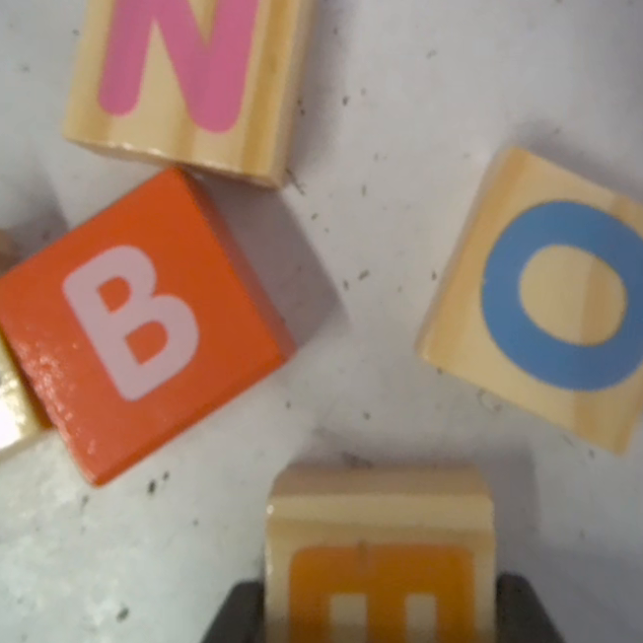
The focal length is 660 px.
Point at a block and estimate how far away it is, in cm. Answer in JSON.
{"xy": [196, 28], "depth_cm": 9.0}
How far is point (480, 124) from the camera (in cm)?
10.3
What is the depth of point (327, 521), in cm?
8.4
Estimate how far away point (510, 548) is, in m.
0.098
